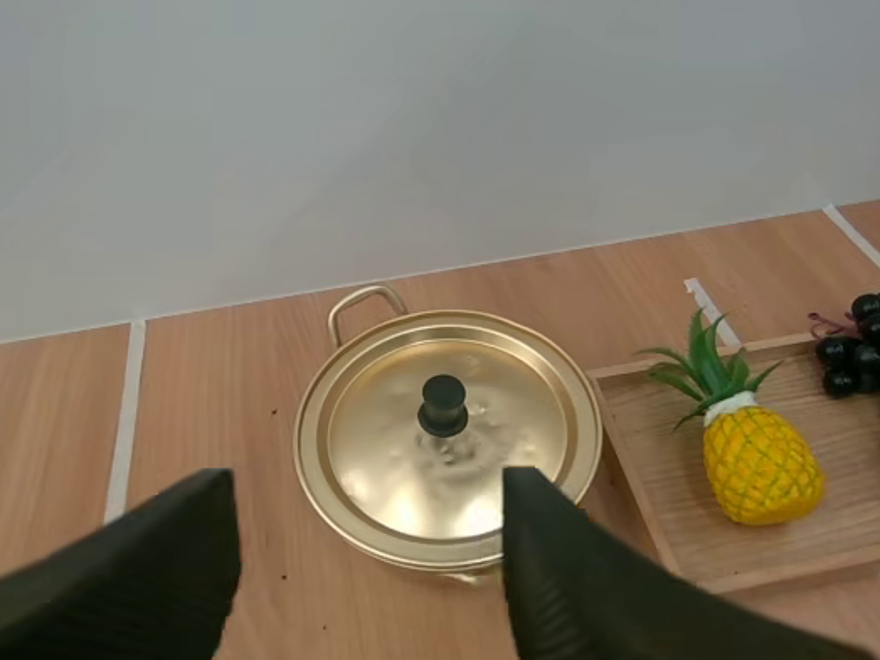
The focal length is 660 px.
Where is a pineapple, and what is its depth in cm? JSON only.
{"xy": [766, 477], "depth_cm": 34.8}
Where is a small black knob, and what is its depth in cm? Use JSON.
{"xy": [445, 416], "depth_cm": 34.5}
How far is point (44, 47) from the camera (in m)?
0.36
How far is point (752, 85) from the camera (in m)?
0.48
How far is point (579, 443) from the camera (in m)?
0.35
